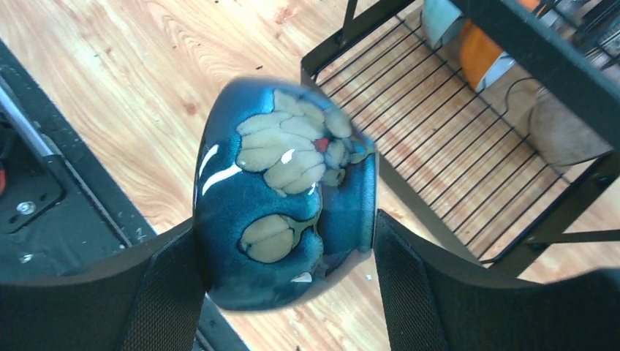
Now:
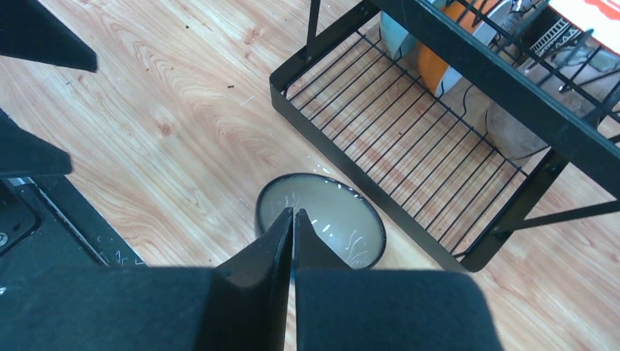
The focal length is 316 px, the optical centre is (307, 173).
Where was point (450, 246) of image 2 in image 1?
[478, 252]
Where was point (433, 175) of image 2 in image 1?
[465, 176]
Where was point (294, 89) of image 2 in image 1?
[325, 74]
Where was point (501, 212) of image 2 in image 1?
[538, 221]
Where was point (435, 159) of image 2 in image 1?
[469, 159]
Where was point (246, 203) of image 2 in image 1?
hidden
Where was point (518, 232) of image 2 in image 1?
[555, 245]
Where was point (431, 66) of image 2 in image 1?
[476, 58]
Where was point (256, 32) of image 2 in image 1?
[289, 11]
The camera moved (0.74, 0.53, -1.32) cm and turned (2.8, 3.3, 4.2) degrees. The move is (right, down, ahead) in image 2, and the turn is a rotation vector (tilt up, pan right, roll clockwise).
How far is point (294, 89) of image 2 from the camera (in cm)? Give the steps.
In image 1: (325, 74)
Lens distortion: small
Without the rotation = (325, 74) rotated by (-2.8, -3.3, -4.2) degrees = (300, 90)
Parallax in x = 300 - 294 = 6 px, too small to triangulate
Depth by eye ~ 40.3 cm
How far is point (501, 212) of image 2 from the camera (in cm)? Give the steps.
In image 1: (538, 221)
Lens distortion: small
Without the rotation = (538, 221) rotated by (-2.8, -3.3, -4.2) degrees = (516, 219)
Parallax in x = 516 - 501 = 15 px
Pixels from centre = 516 - 307 = 209 px
Depth = (focal length * move right - pixels from centre * move ahead) / parallax = (316 * 0.74 - 209 * (-1.32)) / 15 = (233.84 - (-275.88)) / 15 = 509.72 / 15 = 34.0 cm
